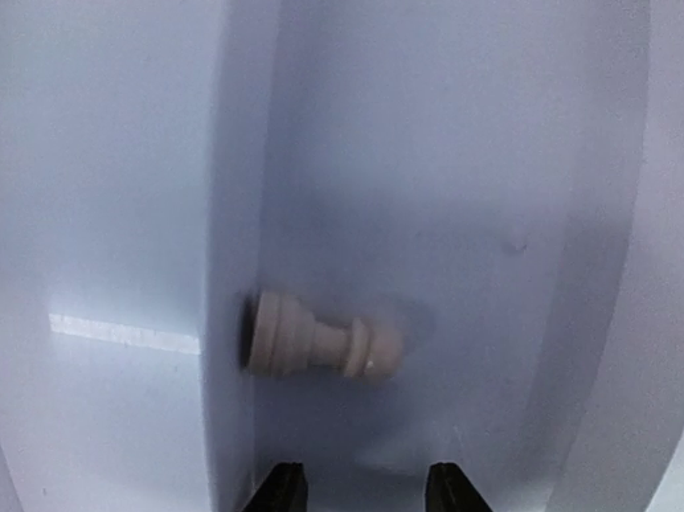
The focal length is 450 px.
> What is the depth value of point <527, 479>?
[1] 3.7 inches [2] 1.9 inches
1
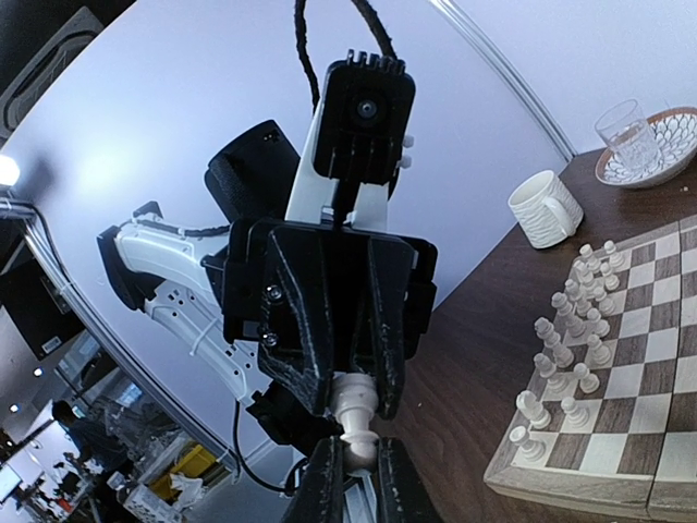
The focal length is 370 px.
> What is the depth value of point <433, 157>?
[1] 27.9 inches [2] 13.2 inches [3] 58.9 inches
1
